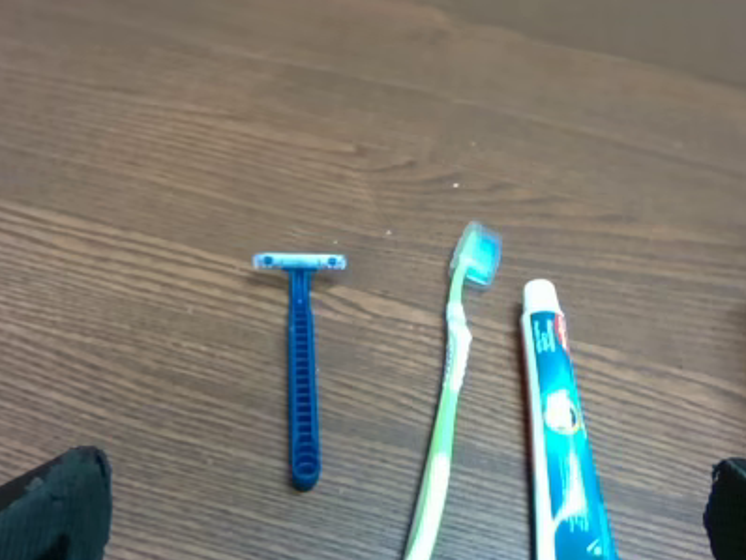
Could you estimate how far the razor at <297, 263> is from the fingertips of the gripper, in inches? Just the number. 8.1
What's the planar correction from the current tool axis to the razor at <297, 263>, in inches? left 2.2, down 2.2
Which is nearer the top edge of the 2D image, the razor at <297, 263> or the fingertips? the razor at <297, 263>
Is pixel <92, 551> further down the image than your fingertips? yes
